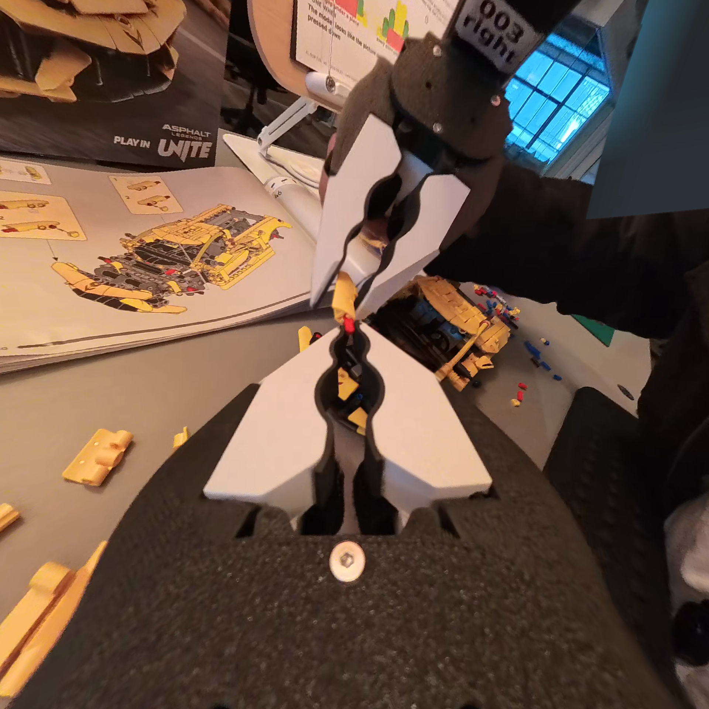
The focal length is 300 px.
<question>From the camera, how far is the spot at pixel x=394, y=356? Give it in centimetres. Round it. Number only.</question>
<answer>11</answer>
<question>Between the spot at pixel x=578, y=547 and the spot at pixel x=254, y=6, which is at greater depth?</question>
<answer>spot at pixel x=254, y=6</answer>
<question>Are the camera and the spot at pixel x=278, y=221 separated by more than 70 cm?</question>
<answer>no</answer>
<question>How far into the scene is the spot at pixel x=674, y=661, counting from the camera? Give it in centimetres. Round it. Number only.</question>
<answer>18</answer>
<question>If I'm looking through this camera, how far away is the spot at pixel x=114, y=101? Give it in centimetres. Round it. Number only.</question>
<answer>25</answer>
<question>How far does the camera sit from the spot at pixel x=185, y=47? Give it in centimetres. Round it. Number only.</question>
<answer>26</answer>
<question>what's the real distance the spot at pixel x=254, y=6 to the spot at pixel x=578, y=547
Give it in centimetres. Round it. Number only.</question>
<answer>41</answer>
